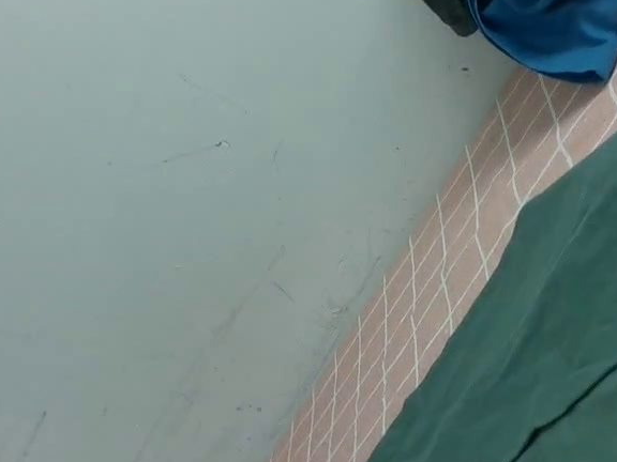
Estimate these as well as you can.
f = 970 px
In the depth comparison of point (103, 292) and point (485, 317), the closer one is point (485, 317).
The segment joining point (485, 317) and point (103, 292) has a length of 43cm.
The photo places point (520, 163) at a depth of 66cm.
